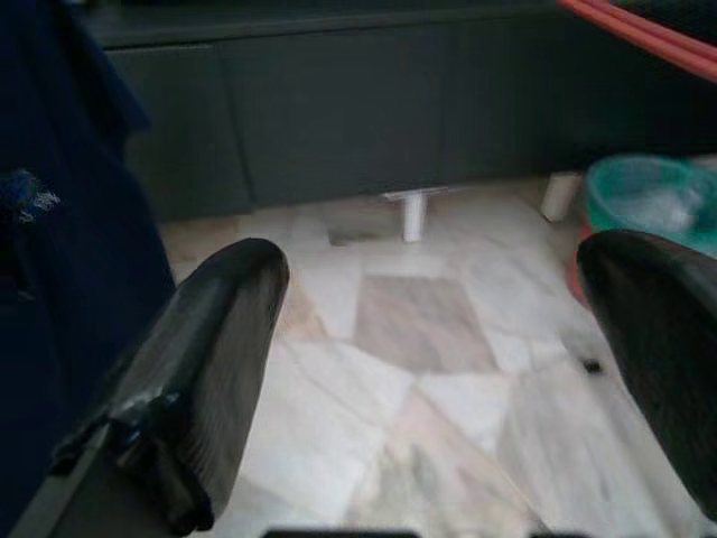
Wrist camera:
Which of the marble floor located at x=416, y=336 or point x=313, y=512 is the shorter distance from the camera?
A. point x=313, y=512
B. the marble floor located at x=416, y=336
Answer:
A.
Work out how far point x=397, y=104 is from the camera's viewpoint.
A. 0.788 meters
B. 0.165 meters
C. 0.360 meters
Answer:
A.
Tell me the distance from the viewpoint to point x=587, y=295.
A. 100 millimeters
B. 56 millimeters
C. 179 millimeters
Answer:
A.
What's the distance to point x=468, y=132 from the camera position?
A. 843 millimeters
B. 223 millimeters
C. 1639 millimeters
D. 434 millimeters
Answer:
A.
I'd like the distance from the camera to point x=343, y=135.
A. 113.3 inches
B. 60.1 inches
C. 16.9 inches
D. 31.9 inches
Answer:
D.
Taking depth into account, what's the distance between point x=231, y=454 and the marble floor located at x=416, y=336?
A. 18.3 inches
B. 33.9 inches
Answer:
B.
